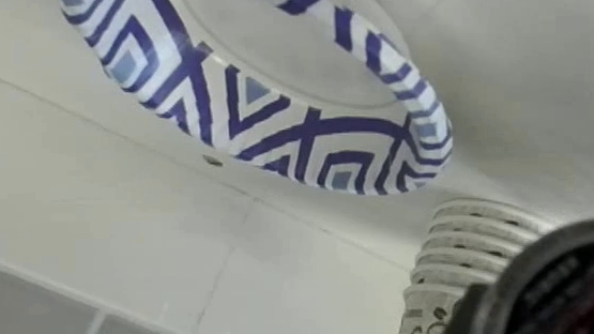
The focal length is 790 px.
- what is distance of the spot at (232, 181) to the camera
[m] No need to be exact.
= 0.53
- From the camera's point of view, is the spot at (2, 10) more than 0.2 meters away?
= Yes.
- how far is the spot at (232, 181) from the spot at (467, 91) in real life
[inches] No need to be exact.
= 10
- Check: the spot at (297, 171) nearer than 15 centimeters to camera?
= No.
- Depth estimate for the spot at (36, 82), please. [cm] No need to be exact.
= 50
